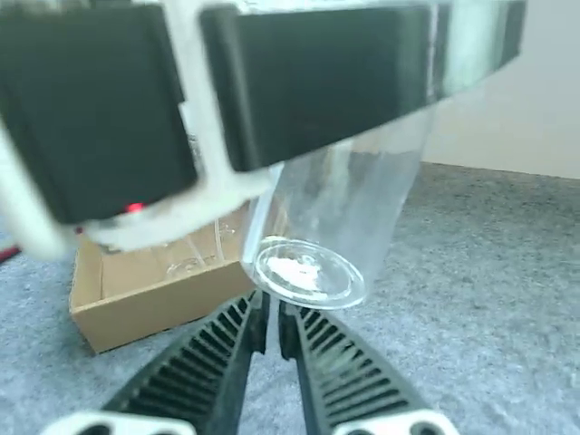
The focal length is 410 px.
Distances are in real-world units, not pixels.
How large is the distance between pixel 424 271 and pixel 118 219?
27.2cm

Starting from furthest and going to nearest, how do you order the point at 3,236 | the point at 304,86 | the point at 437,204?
the point at 3,236
the point at 437,204
the point at 304,86

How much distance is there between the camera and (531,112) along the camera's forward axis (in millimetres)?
374

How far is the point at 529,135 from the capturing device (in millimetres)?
385

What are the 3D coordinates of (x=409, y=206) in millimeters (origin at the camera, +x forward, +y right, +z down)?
(383, 102, -11)

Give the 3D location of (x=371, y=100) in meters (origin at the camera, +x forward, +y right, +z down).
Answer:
(0.061, 0.011, -0.018)

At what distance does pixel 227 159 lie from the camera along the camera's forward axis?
6.1 centimetres

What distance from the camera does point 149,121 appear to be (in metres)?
0.058

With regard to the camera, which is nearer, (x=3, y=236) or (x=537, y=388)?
(x=537, y=388)

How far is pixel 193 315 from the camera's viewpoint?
0.287 m

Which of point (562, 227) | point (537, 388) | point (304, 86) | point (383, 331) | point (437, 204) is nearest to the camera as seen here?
point (304, 86)

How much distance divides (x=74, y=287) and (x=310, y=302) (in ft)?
0.731

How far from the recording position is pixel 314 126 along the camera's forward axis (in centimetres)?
6.0

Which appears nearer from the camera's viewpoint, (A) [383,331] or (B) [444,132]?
(A) [383,331]

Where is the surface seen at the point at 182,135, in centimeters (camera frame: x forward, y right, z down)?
(6.0, -1.7, -1.2)

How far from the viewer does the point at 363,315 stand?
0.276m

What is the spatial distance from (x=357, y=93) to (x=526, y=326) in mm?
246

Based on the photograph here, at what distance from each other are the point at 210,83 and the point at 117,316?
0.813 feet

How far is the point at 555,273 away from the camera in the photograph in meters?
0.285

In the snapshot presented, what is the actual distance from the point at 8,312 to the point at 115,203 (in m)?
0.343

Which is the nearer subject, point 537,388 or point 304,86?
point 304,86

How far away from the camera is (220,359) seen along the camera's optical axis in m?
0.096

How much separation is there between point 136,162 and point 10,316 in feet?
1.121
